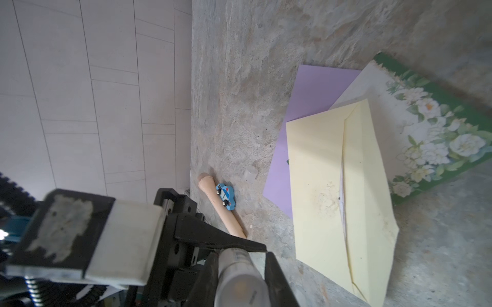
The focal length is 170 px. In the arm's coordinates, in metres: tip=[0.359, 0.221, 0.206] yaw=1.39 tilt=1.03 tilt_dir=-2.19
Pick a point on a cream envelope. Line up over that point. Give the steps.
Cream envelope: at (332, 199)
Going straight down, the gripper lands at: (366, 205)
Gap right in the image ≈ -0.040 m
Gap up in the image ≈ -0.004 m
Image right, in the arm's axes = (cos(yaw), sin(yaw)) = (cos(1.39), sin(1.39)) = (0.180, 0.984)
Image up, in the arm's axes = (-sin(yaw), cos(yaw)) = (-0.984, 0.180)
Move = gap right × image right + gap up × image up = -0.040 × (0.180, 0.984) + (-0.004) × (-0.984, 0.180) = (-0.003, -0.040) m
Target = tip + move = (0.359, 0.221) + (-0.003, -0.040) = (0.356, 0.181) m
Distance to move = √((-0.003)² + (-0.040)²) = 0.040 m
Lined up to begin with (within 0.02 m)? 0.040 ≥ 0.02, so no
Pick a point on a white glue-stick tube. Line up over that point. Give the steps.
White glue-stick tube: at (239, 279)
Going straight down, the gripper lands at: (366, 205)
Gap right in the image ≈ 0.015 m (measured in the arm's xy plane; from this camera angle, the point appears left of the landing spot)
Gap up in the image ≈ 0.004 m
Image right, in the arm's axes = (cos(yaw), sin(yaw)) = (cos(1.39), sin(1.39)) = (0.180, 0.984)
Image up, in the arm's axes = (-sin(yaw), cos(yaw)) = (-0.984, 0.180)
Move = gap right × image right + gap up × image up = 0.015 × (0.180, 0.984) + 0.004 × (-0.984, 0.180) = (-0.001, 0.015) m
Target = tip + move = (0.359, 0.221) + (-0.001, 0.015) = (0.358, 0.236) m
Distance to move = √((-0.001)² + 0.015²) = 0.015 m
Lined up to begin with (within 0.02 m)? 0.015 < 0.02, so yes
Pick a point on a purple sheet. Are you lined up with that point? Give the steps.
Purple sheet: at (314, 106)
Going straight down, the gripper lands at: (366, 205)
Gap right in the image ≈ -0.071 m
Gap up in the image ≈ 0.112 m
Image right, in the arm's axes = (cos(yaw), sin(yaw)) = (cos(1.39), sin(1.39)) = (0.180, 0.984)
Image up, in the arm's axes = (-sin(yaw), cos(yaw)) = (-0.984, 0.180)
Move = gap right × image right + gap up × image up = -0.071 × (0.180, 0.984) + 0.112 × (-0.984, 0.180) = (-0.123, -0.050) m
Target = tip + move = (0.359, 0.221) + (-0.123, -0.050) = (0.236, 0.171) m
Distance to move = √((-0.123)² + (-0.050)²) = 0.133 m
Lined up (within 0.02 m)? 0.133 ≥ 0.02, so no
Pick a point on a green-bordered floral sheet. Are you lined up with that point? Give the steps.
Green-bordered floral sheet: at (426, 119)
Going straight down, the gripper lands at: (366, 205)
Gap right in the image ≈ 0.038 m
Gap up in the image ≈ 0.082 m
Image right, in the arm's axes = (cos(yaw), sin(yaw)) = (cos(1.39), sin(1.39)) = (0.180, 0.984)
Image up, in the arm's axes = (-sin(yaw), cos(yaw)) = (-0.984, 0.180)
Move = gap right × image right + gap up × image up = 0.038 × (0.180, 0.984) + 0.082 × (-0.984, 0.180) = (-0.074, 0.052) m
Target = tip + move = (0.359, 0.221) + (-0.074, 0.052) = (0.285, 0.273) m
Distance to move = √((-0.074)² + 0.052²) = 0.090 m
Lined up (within 0.02 m)? 0.090 ≥ 0.02, so no
